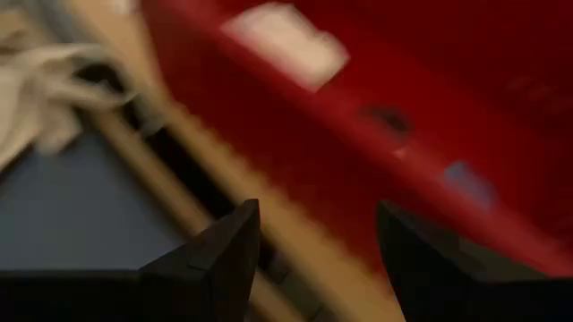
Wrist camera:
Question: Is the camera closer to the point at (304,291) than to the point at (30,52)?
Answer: yes

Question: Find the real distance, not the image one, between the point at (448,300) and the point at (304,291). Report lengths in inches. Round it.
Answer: about 11 inches

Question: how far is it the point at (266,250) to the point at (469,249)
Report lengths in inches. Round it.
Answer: about 12 inches

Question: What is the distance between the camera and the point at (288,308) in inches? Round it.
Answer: about 13 inches

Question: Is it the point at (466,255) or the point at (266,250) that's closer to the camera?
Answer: the point at (466,255)

